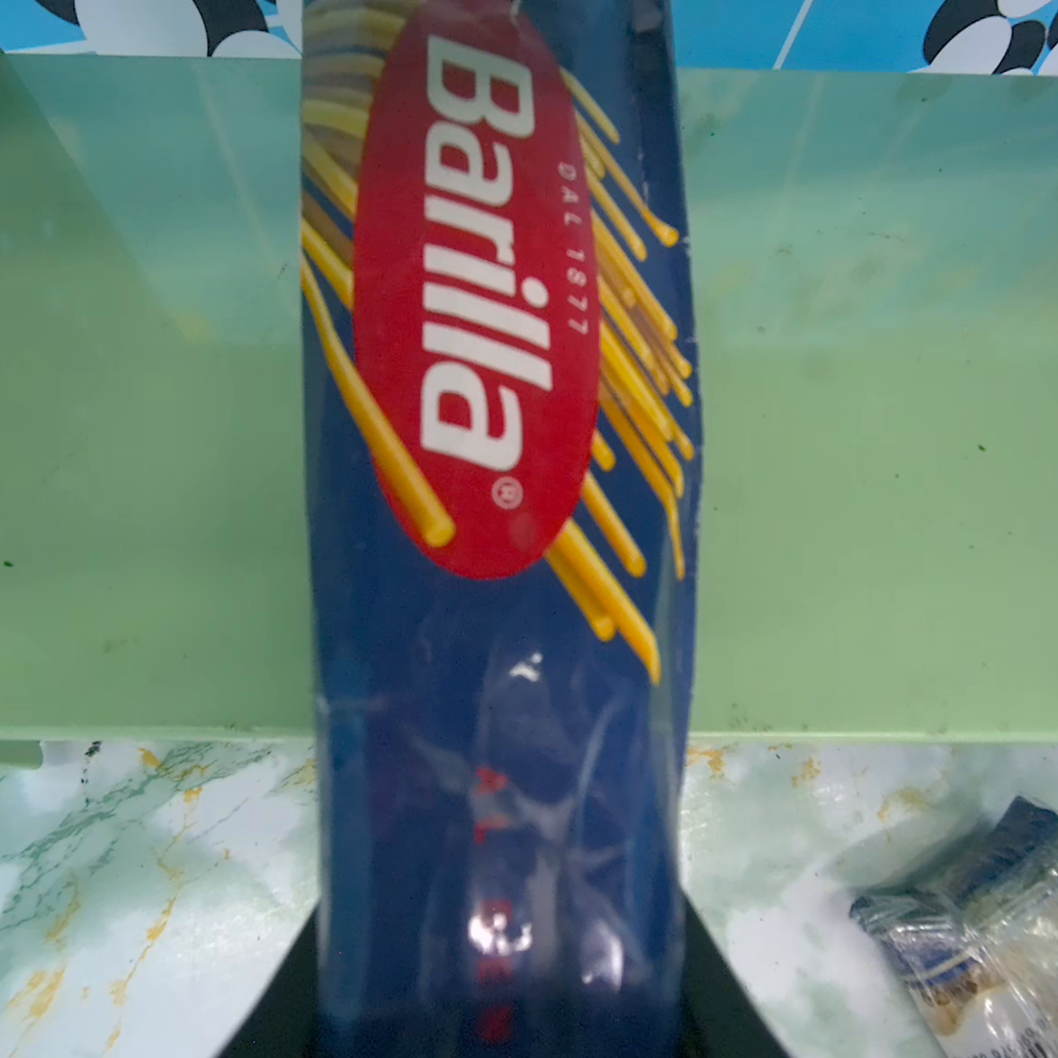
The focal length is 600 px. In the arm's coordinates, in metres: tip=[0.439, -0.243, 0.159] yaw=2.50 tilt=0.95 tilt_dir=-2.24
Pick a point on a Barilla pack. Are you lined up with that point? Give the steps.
Barilla pack: pixel (496, 275)
Where the gripper would land if it went straight down: (486, 849)
Offset right in the picture ~ -0.001 m
Offset up in the picture ~ 0.059 m
Picture right, in the arm's axes = (cos(yaw), sin(yaw)) = (cos(2.50), sin(2.50)) = (-0.801, 0.598)
Picture up, in the arm's axes = (-sin(yaw), cos(yaw)) = (-0.598, -0.801)
Move = offset right * picture right + offset up * picture up = -0.001 * (-0.801, 0.598) + 0.059 * (-0.598, -0.801) = (-0.034, -0.048) m
Goal = tip + move = (0.439, -0.243) + (-0.034, -0.048) = (0.405, -0.291) m
Length of the move = sqrt((-0.034)**2 + (-0.048)**2) = 0.059 m
Lined up (within 0.02 m)? 0.059 >= 0.02, so no
